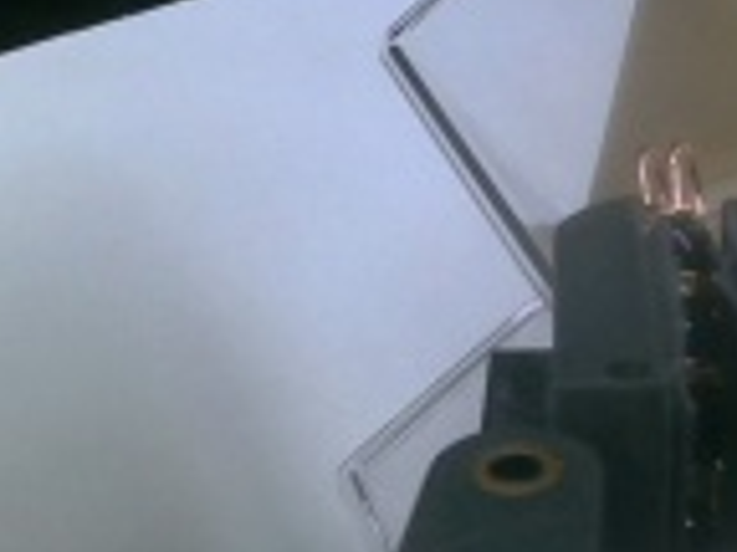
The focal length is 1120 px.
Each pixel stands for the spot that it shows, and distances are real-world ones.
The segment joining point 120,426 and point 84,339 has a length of 5 cm.
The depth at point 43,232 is 50 cm.
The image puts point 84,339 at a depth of 45 cm.
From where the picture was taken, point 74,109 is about 55 cm away.
